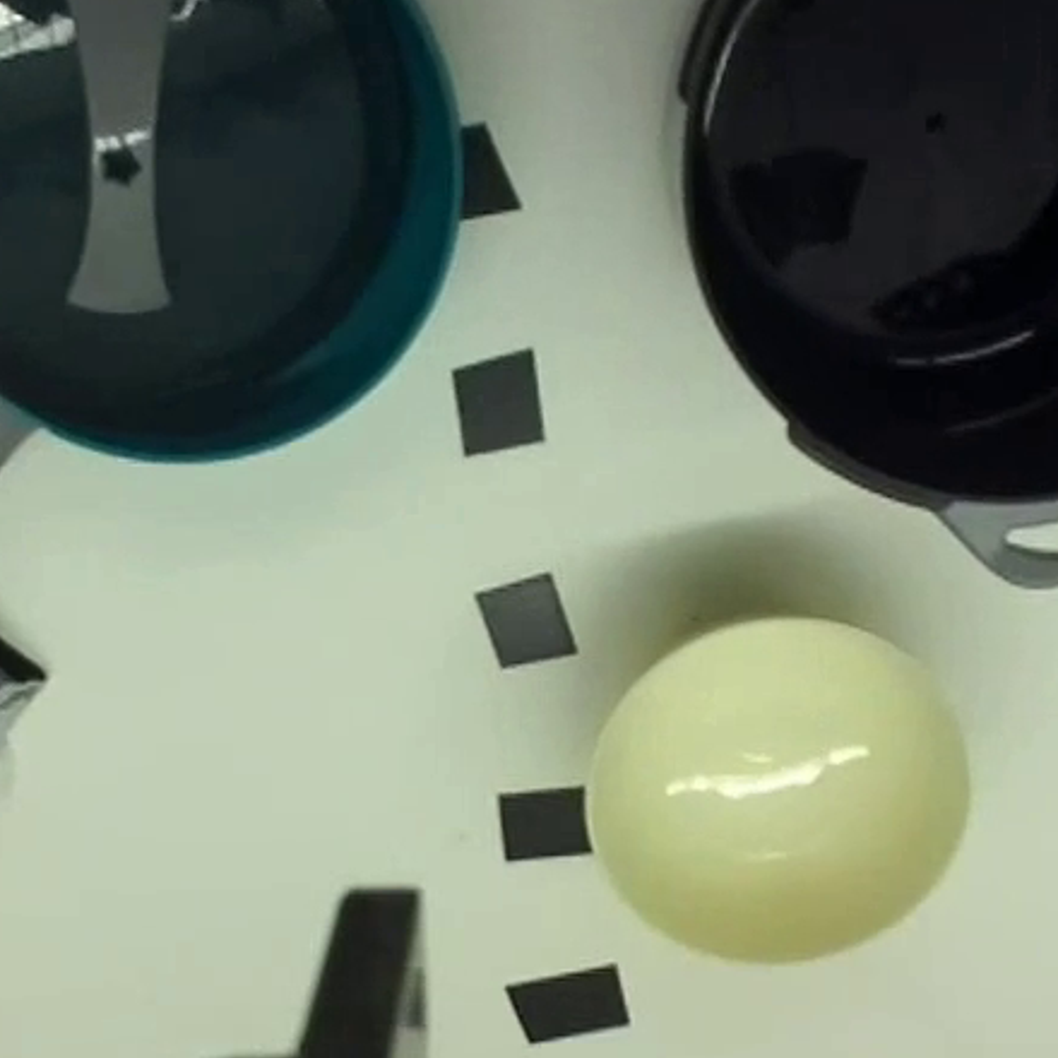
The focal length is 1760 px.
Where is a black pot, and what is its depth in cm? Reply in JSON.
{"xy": [1020, 116], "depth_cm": 34.9}
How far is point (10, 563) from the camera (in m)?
0.390
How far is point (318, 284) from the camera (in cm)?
34.8
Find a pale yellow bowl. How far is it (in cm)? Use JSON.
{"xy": [777, 789], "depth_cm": 39.2}
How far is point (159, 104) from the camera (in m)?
0.335
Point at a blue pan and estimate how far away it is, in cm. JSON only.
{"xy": [393, 306], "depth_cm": 34.9}
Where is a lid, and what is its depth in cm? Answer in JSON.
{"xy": [119, 140], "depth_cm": 33.6}
